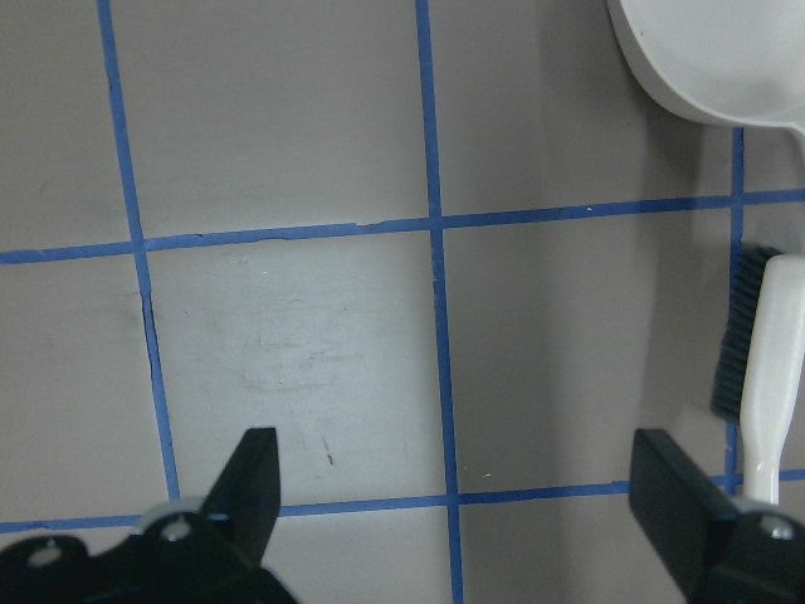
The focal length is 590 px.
| the brush handle at [777, 330] left-right offset | 24.5 cm to the right |
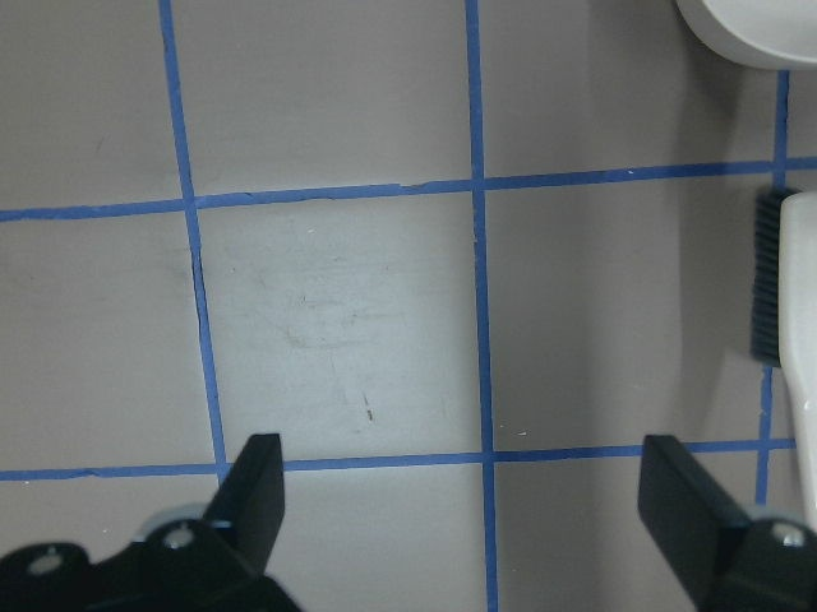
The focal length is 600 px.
| the brush handle at [798, 216] left-right offset | 25.6 cm to the right |
